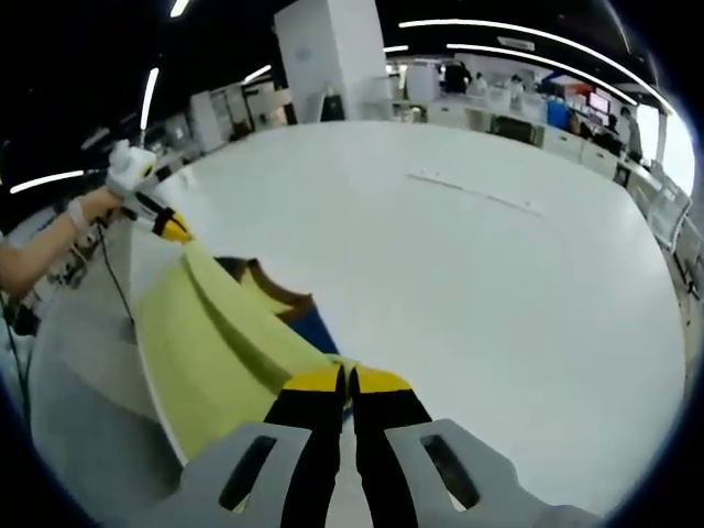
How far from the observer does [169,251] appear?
40.3 centimetres

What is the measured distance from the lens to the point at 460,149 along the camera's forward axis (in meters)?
0.57

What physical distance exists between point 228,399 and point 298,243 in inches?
9.05

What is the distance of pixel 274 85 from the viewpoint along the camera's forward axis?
260.5 centimetres

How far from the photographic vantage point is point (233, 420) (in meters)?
0.14

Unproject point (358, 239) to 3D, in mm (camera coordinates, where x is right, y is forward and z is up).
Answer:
(14, 316, 36)

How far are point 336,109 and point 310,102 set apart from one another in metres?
1.08

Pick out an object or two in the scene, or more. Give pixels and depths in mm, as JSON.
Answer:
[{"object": "dark brown collar", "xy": [281, 295], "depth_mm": 259}]

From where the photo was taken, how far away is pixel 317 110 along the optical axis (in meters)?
1.29

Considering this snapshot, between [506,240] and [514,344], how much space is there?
0.532ft

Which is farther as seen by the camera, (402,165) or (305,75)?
(305,75)

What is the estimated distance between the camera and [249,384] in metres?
0.17

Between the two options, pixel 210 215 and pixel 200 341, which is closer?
pixel 200 341

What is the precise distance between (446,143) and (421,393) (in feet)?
2.35

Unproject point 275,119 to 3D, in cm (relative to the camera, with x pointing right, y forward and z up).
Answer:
(-162.5, 433.8, 328.8)

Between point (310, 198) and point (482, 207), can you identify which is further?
point (310, 198)

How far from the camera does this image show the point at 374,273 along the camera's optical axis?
26.5cm

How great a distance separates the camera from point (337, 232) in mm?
336
